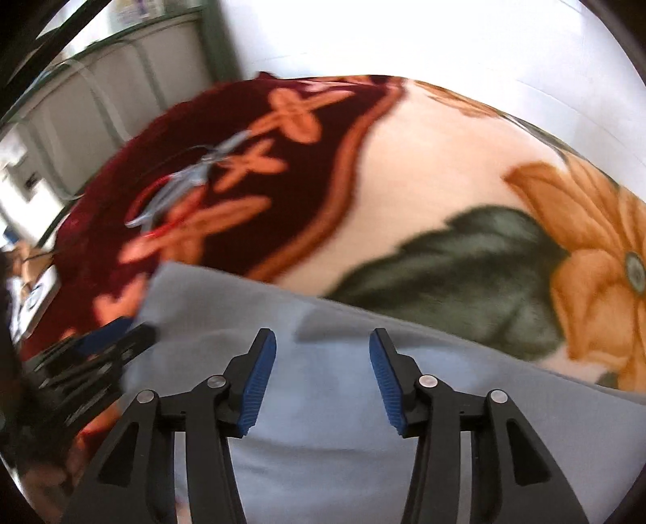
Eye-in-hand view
### Which lies at the greater depth: the point at (442,254) or the point at (302,218)?
The point at (302,218) sits farther back.

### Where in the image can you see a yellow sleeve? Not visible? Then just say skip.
skip

### The point at (477,249) to the point at (238,378), how far (centimeters)? A rough figure will do.
About 20 centimeters, straight-line.

